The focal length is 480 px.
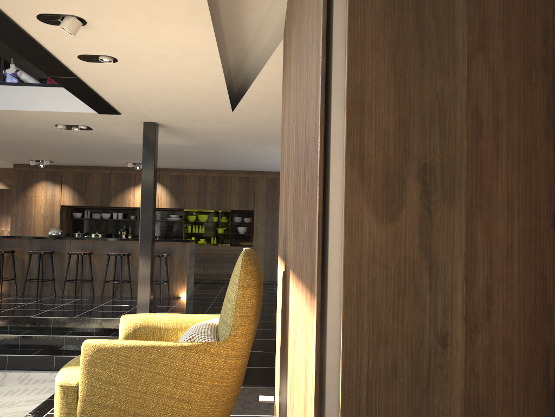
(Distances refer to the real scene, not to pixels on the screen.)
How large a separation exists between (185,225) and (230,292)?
32.0ft

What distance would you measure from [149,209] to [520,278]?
5.96 m

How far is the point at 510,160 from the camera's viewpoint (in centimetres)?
120

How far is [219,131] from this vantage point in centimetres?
718

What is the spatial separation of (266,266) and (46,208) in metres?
5.40

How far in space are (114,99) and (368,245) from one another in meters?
5.07

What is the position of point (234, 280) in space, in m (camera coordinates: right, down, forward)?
(-0.21, 0.32, 2.35)

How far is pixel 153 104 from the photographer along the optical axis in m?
5.76

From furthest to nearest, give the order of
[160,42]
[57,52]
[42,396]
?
1. [42,396]
2. [57,52]
3. [160,42]

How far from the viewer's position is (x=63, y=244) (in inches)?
337

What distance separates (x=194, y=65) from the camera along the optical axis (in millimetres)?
4377

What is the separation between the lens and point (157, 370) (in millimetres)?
2174

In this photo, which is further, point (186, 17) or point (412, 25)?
point (186, 17)

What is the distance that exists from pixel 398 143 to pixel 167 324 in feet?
6.86

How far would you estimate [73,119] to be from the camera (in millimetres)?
6634

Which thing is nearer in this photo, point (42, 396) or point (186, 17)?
point (186, 17)

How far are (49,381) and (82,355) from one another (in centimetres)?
386

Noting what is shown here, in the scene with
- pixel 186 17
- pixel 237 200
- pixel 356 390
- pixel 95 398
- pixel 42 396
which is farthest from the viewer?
pixel 237 200

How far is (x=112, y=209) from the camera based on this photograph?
12.3 metres

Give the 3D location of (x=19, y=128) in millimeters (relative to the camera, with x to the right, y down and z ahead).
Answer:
(-3957, -1320, 7379)

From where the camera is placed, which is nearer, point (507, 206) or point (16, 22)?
point (507, 206)

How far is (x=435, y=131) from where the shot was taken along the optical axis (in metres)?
1.19

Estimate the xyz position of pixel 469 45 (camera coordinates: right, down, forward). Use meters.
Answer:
(0.48, -0.42, 1.20)
